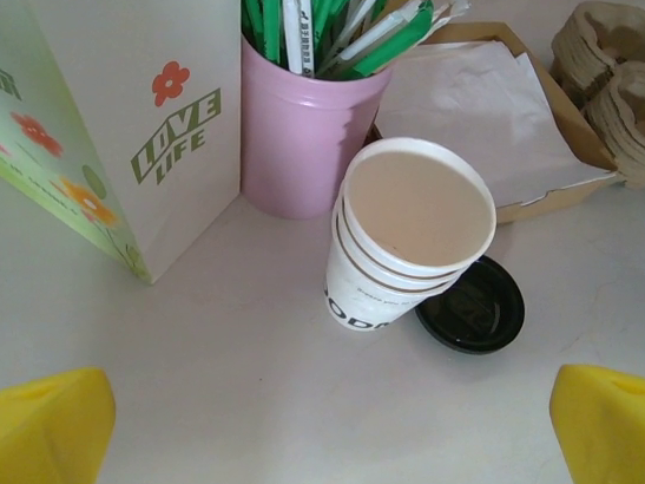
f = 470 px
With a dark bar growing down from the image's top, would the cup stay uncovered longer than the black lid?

No

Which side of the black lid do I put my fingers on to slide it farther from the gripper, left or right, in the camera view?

Left

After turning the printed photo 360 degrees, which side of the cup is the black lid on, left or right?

Right

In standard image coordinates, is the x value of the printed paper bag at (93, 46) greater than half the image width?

No

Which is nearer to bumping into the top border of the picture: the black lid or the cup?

The cup

